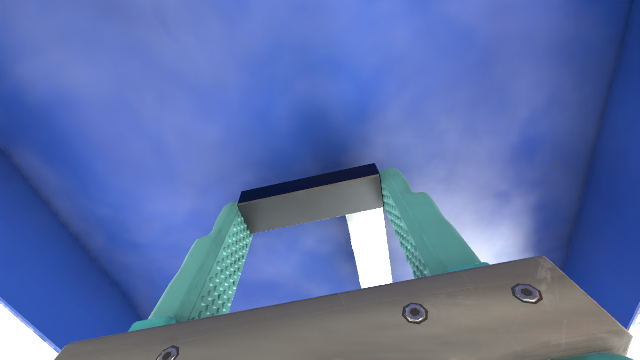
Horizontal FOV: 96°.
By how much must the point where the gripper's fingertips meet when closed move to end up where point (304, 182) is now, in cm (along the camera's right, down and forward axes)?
(-0.4, -1.0, -1.0)

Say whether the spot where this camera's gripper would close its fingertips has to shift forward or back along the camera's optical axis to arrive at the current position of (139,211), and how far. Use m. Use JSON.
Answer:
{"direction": "forward", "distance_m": 0.023}

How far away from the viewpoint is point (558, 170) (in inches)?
6.80

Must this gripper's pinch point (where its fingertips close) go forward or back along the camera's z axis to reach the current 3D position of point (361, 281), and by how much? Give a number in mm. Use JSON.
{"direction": "forward", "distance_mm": 28}

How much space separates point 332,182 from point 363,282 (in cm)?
8.0

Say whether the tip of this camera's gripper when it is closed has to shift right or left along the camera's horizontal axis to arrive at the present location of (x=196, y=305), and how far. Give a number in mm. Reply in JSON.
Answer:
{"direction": "left", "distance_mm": 35}

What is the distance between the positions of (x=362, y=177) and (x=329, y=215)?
26mm

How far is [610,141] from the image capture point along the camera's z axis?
0.511 feet

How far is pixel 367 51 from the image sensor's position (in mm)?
137

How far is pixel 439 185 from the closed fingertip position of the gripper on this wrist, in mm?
79

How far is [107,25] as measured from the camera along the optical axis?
12.8 cm

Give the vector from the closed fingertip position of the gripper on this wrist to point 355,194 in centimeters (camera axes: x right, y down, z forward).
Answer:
(2.1, -0.5, -1.3)

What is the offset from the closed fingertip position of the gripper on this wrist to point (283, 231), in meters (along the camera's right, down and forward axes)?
(-0.020, 0.022, 0.035)

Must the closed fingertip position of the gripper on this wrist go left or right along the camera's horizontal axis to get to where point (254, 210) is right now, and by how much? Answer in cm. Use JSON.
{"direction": "left", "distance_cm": 2.9}

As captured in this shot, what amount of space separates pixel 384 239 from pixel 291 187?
6.2 centimetres

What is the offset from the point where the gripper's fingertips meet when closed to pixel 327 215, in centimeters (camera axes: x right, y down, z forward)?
(0.7, 0.6, -0.7)

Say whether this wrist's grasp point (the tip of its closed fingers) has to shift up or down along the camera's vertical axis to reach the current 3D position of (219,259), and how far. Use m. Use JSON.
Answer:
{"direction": "down", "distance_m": 0.019}

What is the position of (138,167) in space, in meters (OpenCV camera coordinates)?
(-0.102, -0.007, 0.162)

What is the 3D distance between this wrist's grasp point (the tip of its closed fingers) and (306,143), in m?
0.032

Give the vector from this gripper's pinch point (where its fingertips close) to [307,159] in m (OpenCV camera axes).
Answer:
(-0.004, -0.023, 0.011)
